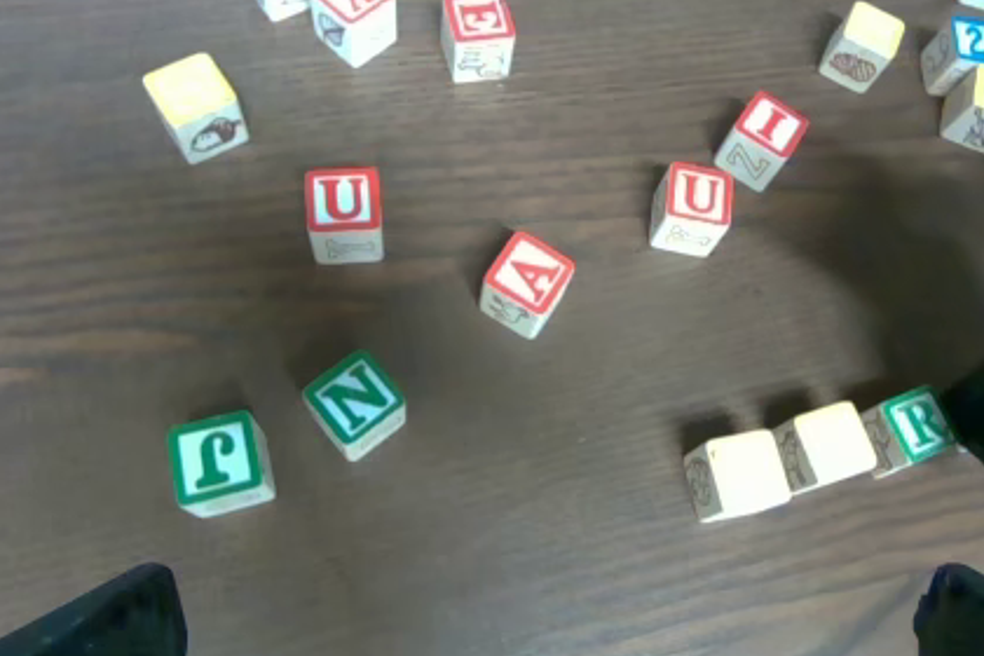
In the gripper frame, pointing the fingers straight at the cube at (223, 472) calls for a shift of 114 mm left and 89 mm down.
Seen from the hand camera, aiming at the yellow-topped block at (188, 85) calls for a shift up.
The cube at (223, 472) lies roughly 209 mm from the fingertips.
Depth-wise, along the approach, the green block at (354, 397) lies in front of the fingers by 180 mm.
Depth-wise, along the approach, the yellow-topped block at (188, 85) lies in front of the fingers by 268 mm.
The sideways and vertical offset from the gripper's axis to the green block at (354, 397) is 71 mm left and 74 mm down.
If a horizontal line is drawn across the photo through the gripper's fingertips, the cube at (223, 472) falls above it.
